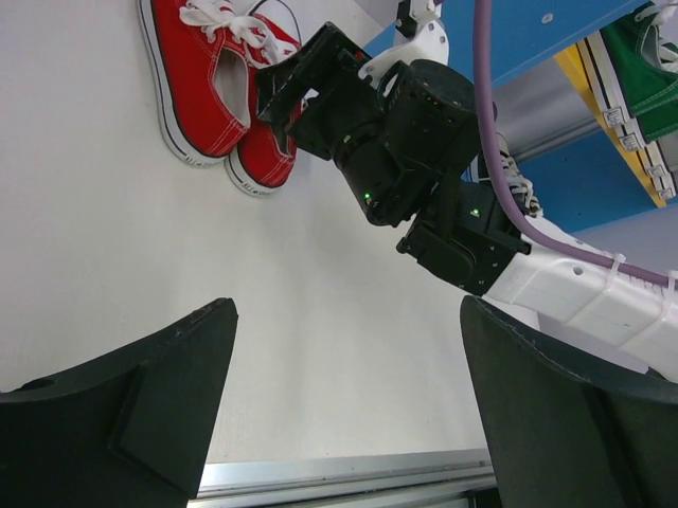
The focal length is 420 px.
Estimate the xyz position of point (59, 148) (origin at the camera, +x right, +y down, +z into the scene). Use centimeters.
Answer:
(-21.9, -8.2, 31.5)

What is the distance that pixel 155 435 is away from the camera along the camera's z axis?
89mm

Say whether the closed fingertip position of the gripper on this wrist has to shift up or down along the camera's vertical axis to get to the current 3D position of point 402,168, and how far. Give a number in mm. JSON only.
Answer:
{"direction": "up", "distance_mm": 81}

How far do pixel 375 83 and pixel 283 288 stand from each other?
8.51 inches

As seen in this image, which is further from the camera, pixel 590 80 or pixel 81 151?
pixel 590 80

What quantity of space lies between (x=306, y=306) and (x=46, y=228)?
24.1cm

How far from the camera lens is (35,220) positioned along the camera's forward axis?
0.954ft

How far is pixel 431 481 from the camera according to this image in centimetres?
50.8

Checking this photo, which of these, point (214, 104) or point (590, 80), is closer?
point (214, 104)

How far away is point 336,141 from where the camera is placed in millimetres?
346

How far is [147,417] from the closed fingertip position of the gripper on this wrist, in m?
0.078

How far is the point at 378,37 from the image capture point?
62.0 cm

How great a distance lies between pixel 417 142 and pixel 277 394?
261mm

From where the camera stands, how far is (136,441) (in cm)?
8.1

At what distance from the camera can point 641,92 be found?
436mm

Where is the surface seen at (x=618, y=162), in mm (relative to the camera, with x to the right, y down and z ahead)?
(530, -179, 793)

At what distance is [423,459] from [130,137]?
0.478 meters

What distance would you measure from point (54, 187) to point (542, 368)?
34.7cm

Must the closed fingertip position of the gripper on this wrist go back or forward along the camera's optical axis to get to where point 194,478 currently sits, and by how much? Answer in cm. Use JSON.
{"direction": "back", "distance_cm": 3.9}

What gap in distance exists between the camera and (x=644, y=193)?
745 mm

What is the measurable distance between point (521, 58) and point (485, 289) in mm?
263

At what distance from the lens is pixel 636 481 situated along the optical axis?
0.061 metres

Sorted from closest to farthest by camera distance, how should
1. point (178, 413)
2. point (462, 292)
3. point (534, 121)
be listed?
1. point (178, 413)
2. point (462, 292)
3. point (534, 121)

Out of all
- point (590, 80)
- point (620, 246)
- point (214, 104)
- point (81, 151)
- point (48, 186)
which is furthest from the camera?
point (620, 246)

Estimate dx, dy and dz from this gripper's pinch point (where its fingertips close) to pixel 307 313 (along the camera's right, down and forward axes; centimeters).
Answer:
(-4.0, 4.4, 29.3)

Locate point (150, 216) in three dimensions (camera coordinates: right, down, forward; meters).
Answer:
(-0.165, -0.033, 0.350)
